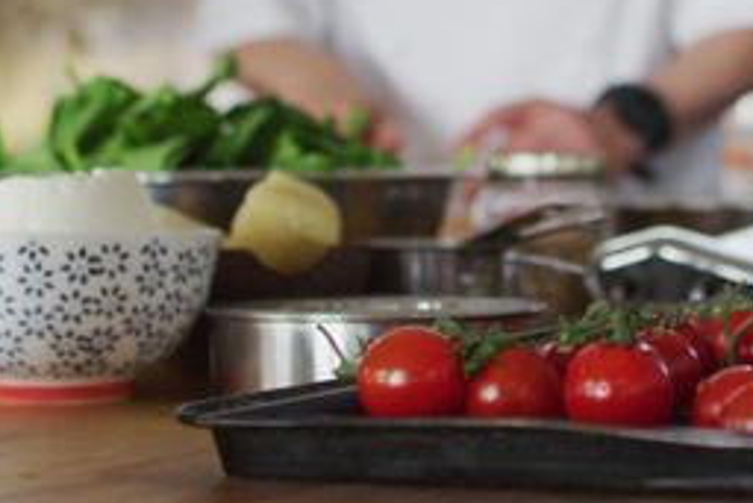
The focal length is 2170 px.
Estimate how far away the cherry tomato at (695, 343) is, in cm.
76.4
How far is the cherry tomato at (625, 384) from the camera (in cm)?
67.0
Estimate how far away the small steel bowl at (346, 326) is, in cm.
90.2
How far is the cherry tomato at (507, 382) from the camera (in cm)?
68.8
